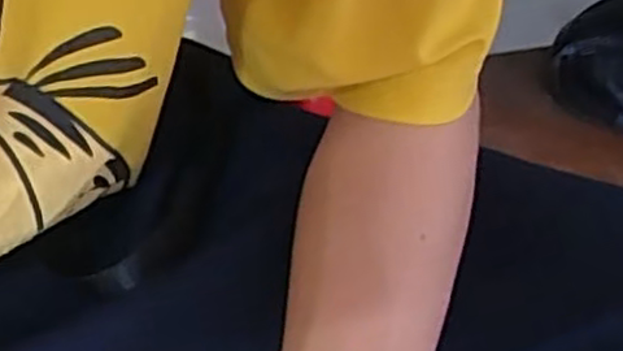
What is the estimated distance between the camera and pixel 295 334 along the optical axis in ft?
0.984

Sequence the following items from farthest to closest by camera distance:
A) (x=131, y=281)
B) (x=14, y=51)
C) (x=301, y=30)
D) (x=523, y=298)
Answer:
(x=523, y=298) → (x=131, y=281) → (x=301, y=30) → (x=14, y=51)

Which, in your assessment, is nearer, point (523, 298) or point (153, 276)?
point (153, 276)

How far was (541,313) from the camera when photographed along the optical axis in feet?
1.294

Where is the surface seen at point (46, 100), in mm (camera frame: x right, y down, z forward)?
(-90, -25, 290)

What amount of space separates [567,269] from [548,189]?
4.0cm

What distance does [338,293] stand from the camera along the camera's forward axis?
29.1 centimetres

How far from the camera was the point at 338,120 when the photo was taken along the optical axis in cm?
35.0

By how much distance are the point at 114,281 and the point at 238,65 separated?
107 mm

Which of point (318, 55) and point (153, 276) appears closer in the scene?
point (318, 55)

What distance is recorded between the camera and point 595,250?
38.1cm

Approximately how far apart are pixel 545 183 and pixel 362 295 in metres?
0.157

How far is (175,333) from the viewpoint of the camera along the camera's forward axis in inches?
13.23

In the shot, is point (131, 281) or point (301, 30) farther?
point (131, 281)

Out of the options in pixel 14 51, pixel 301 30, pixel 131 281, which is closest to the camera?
pixel 14 51

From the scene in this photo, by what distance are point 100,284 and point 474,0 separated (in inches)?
7.57

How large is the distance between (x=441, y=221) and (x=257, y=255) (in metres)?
0.077

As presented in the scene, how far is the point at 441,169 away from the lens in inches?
12.94

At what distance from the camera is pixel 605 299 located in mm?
371

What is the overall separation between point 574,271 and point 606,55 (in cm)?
32.5

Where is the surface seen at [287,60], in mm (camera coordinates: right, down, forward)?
(-9, -42, 321)

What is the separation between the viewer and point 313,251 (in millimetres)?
316

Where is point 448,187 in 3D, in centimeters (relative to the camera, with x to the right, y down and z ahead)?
(5.4, 0.5, 33.0)
